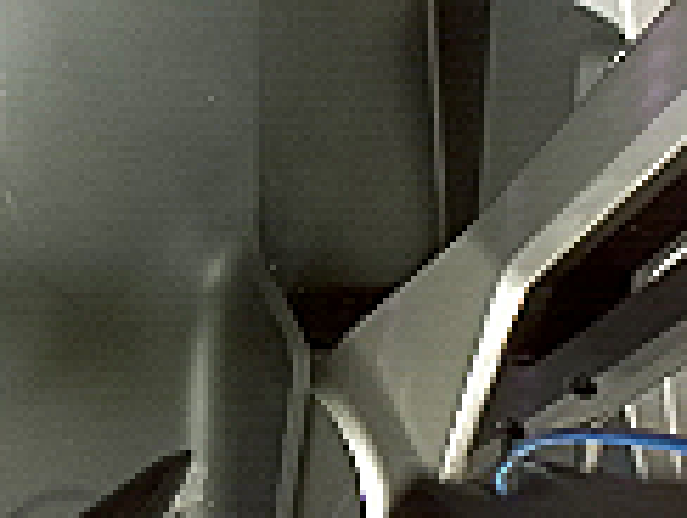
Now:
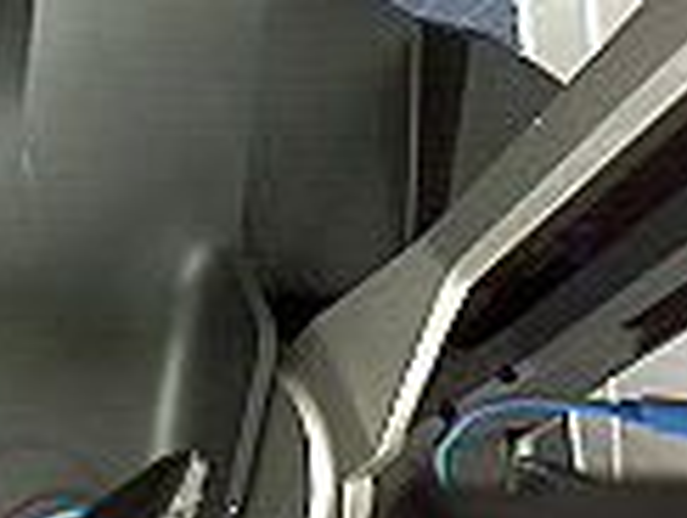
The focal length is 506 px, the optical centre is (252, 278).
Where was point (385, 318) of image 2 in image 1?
[432, 326]
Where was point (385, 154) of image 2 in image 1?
[407, 124]
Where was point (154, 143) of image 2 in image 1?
[151, 151]
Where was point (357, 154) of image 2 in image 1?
[377, 128]
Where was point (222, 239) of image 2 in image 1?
[236, 247]
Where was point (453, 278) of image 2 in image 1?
[510, 277]
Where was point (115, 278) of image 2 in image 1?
[125, 307]
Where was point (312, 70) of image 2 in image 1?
[318, 40]
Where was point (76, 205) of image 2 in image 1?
[71, 233]
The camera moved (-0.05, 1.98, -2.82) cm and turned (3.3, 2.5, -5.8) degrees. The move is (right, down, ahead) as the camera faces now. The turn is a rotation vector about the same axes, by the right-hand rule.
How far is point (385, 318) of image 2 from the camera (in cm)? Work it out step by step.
In image 1: (432, 326)
Lens distortion: small
Without the rotation = (432, 326) rotated by (-3.3, -2.5, 5.8) degrees = (402, 371)
Disparity in y = 371 - 318 = 53 px
Pixels from centre = 371 - 278 = 93 px
Depth = (focal length * move down - pixels from centre * move ahead) / disparity = (506 * 1.98 - 93 * (-2.82)) / 53 = (1001.88 - (-262.26)) / 53 = 1264.14 / 53 = 23.9 cm
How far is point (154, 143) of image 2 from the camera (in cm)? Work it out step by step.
In image 1: (151, 151)
Lens distortion: small
Without the rotation = (151, 151) rotated by (-3.3, -2.5, 5.8) degrees = (141, 170)
Disparity in y = 170 - 143 = 27 px
Pixels from centre = 170 - 278 = -108 px
Depth = (focal length * move down - pixels from centre * move ahead) / disparity = (506 * 1.98 - (-108) * (-2.82)) / 27 = (1001.88 - 304.56) / 27 = 697.32 / 27 = 25.8 cm
